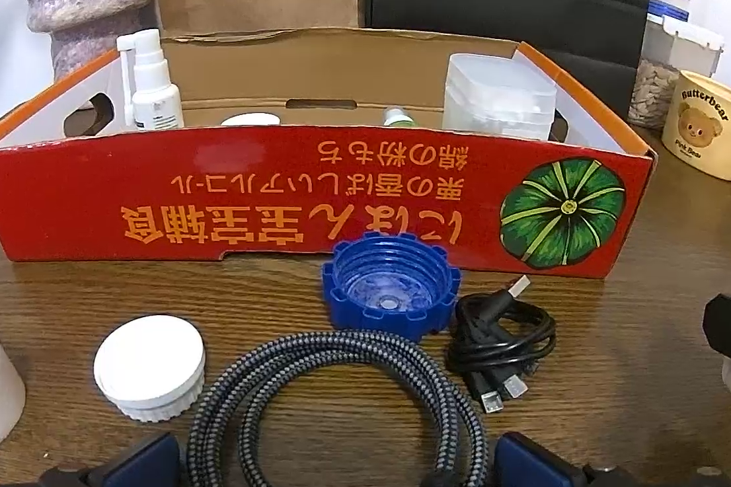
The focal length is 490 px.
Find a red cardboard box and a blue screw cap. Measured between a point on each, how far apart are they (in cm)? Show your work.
Red cardboard box: pixel (276, 194), depth ≈ 20.2 cm
Blue screw cap: pixel (392, 290), depth ≈ 19.7 cm
Difference across the image ≈ 6.3 cm
Depth difference = 20.2 - 19.7 = 0.5 cm
Distance = sqrt(difference across the image^2 + depth difference^2) = sqrt(6.3^2 + 0.5^2) = 6.3 cm
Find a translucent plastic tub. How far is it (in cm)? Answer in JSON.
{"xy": [498, 95], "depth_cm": 19.6}
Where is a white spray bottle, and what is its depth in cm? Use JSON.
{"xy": [151, 88], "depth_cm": 24.6}
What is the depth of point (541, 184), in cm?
19.0
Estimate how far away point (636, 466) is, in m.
0.150
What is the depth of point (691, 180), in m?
0.332
